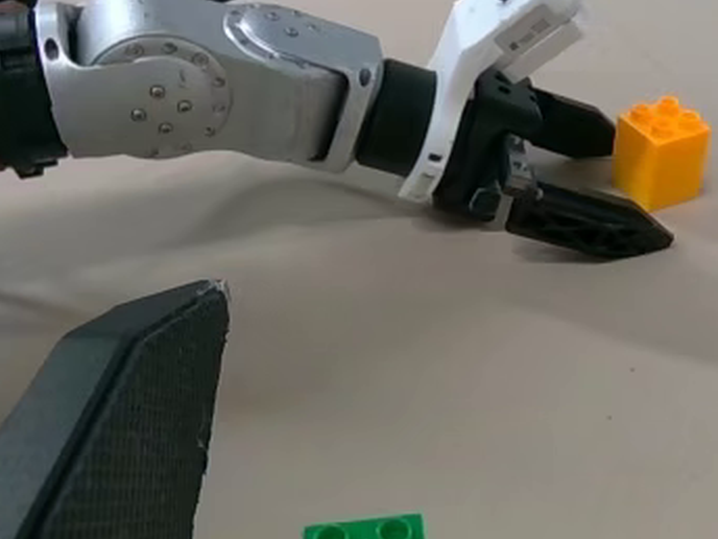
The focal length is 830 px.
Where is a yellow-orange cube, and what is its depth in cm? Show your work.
Location: (660, 153)
Endpoints: (661, 99), (661, 207)
Apparent size = 207 - 99 = 108 px
Real size ≈ 5.1 cm
Distance from the camera = focal length · real size / apparent size = 830 · 5.1 / 108 = 39.2 cm
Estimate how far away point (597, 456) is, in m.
0.268
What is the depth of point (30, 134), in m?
0.297
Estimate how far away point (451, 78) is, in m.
0.323
